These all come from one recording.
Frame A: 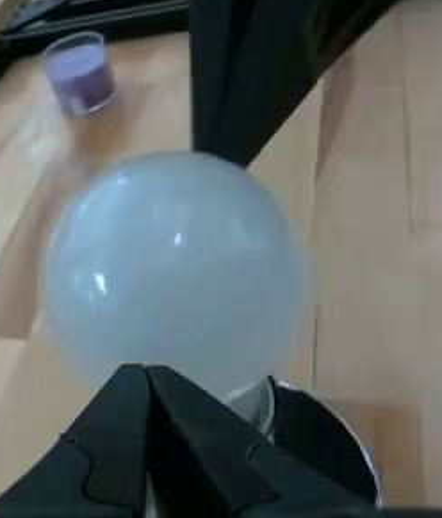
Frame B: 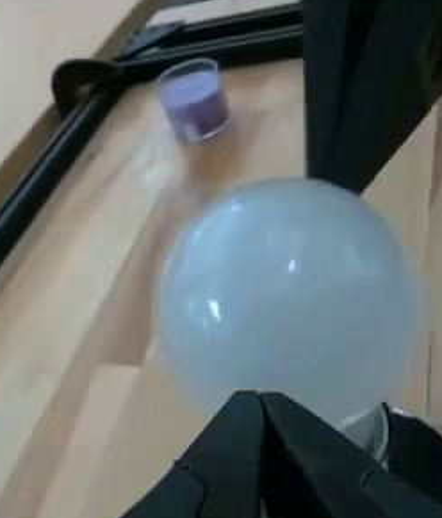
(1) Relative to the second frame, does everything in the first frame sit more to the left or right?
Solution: Left
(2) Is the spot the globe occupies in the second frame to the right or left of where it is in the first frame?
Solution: Right
